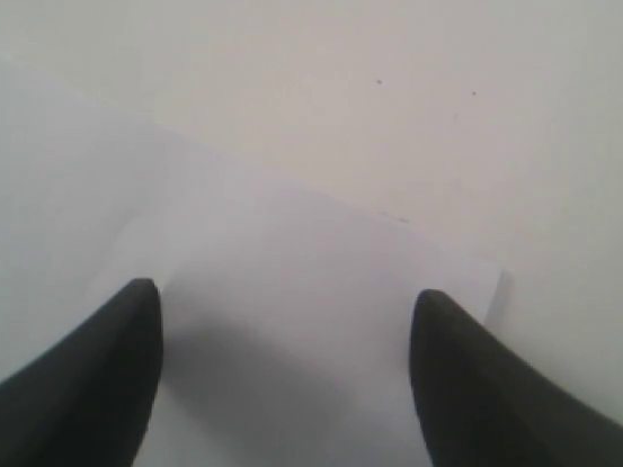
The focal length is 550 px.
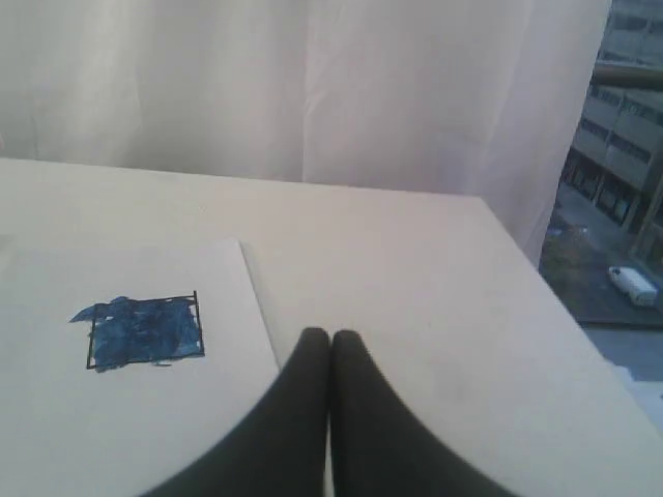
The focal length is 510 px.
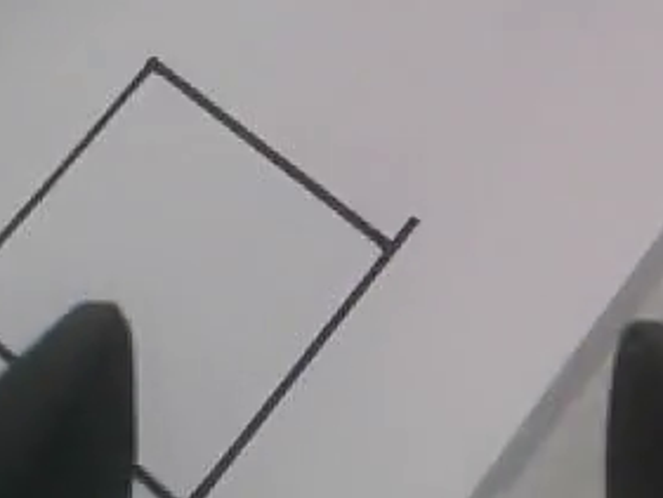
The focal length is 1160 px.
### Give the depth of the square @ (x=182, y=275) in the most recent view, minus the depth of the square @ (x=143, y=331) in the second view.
-13.0 cm

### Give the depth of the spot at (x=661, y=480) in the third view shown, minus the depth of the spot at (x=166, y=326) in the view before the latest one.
-33.6 cm

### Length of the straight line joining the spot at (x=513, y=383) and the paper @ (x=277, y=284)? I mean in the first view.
6.1 cm

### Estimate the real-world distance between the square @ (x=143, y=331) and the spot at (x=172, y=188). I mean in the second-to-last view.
31.1 cm

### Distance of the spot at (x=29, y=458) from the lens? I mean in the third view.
9.3 cm

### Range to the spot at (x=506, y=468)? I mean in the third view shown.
28.1 cm

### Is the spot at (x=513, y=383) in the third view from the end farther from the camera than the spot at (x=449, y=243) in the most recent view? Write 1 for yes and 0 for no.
0

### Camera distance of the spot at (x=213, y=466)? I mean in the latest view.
28.8 cm

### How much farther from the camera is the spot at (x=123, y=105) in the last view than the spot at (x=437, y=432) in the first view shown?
20.8 cm

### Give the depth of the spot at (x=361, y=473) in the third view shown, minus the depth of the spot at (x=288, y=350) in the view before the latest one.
19.2 cm

